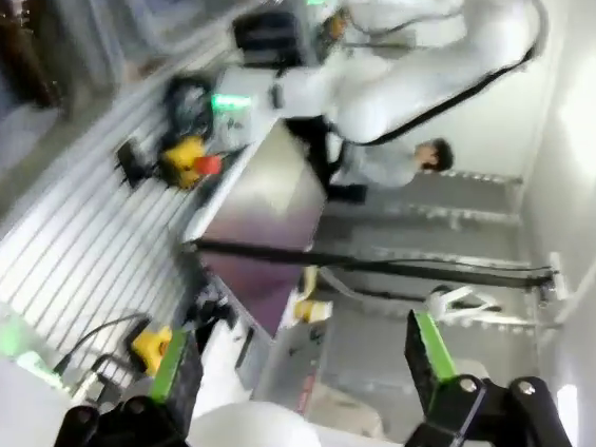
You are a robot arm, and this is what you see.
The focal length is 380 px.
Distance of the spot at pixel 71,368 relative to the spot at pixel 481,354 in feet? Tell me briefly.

The distance is about 9.4 feet.

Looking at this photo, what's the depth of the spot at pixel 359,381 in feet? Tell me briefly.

That's 8.4 feet.

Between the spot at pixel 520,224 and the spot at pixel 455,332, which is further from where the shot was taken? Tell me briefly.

The spot at pixel 520,224 lies farther out.

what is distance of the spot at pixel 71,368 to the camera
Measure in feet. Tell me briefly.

1.5 feet.

